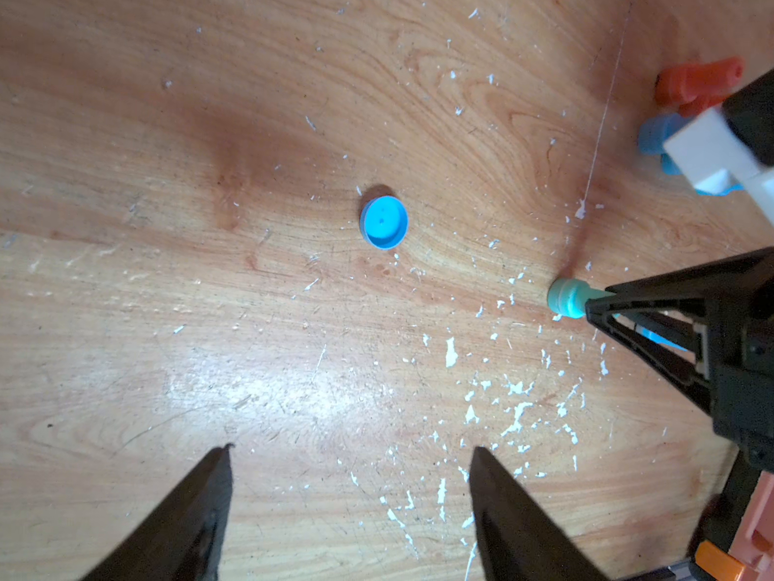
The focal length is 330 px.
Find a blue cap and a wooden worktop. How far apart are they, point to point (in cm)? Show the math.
Blue cap: at (383, 222), depth ≈ 18.3 cm
Wooden worktop: at (73, 322), depth ≈ 14.0 cm
Gap in the image plane ≈ 14.4 cm
Depth gap = 18.3 − 14.0 = 4.3 cm
Total distance = √(gap in the image plane² + depth gap²) = √(14.4² + 4.3²) = 15.0 cm
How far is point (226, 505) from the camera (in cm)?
9.5
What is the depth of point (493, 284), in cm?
22.5
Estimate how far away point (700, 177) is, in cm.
15.5
